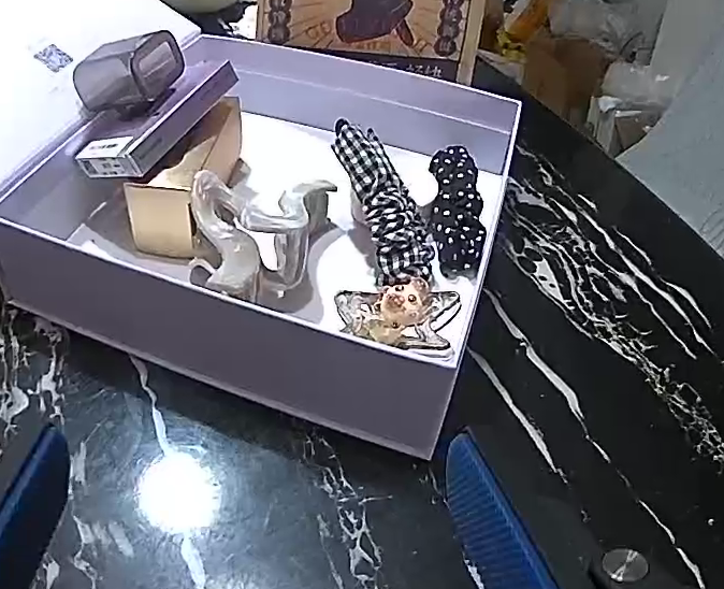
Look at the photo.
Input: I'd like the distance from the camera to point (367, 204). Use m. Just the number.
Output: 0.32
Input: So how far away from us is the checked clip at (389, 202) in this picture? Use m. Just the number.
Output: 0.32
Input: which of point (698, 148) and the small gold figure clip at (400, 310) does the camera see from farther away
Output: point (698, 148)
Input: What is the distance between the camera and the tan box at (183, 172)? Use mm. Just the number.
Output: 316
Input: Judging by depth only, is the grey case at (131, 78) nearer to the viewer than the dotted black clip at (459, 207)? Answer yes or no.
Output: yes
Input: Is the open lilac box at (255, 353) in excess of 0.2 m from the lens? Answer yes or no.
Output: yes
